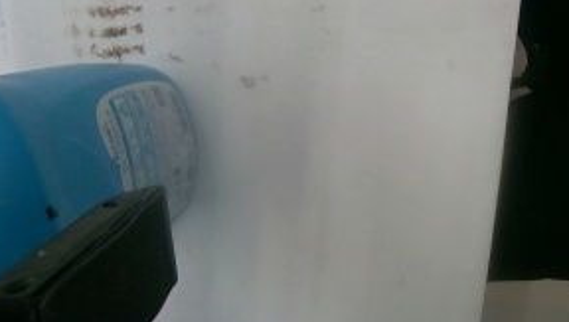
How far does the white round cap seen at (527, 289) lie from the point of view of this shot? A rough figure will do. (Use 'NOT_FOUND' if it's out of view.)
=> NOT_FOUND
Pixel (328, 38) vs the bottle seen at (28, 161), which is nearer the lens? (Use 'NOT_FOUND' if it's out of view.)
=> the bottle seen at (28, 161)
